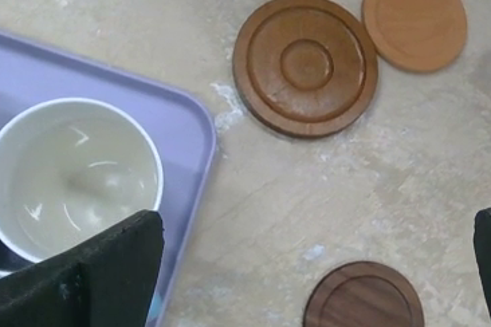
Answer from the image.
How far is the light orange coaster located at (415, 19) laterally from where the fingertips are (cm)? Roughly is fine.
That's 8 centimeters right.
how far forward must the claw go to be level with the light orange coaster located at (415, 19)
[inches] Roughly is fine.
11 inches along the approach axis.
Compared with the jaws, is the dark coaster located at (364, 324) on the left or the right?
Looks like right.
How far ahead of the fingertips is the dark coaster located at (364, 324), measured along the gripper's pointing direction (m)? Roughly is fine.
0.06 meters ahead.
